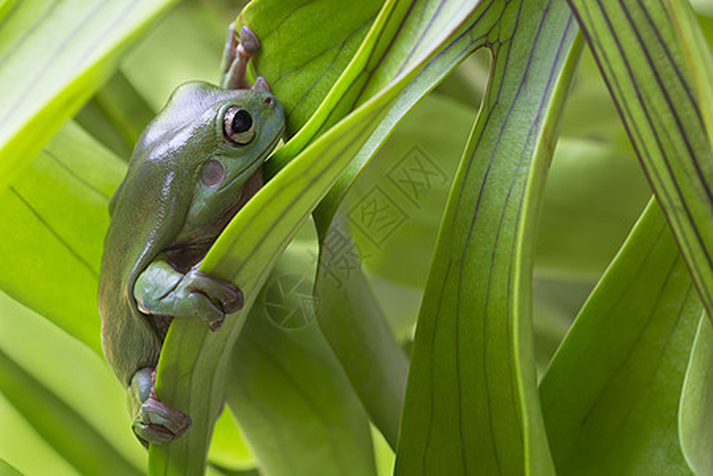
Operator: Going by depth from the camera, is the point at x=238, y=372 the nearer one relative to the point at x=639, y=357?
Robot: no
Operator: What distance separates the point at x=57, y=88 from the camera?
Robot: 224 mm
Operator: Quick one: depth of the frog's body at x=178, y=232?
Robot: 263 mm
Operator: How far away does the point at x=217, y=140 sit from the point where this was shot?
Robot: 262 mm
